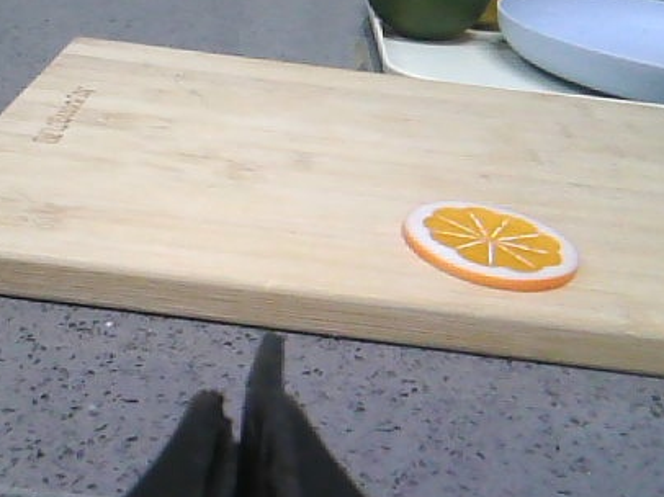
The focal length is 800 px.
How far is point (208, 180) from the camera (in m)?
0.302
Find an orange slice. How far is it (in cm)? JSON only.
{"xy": [491, 247], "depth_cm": 27.0}
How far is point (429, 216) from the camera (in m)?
0.286
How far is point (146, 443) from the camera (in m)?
0.201
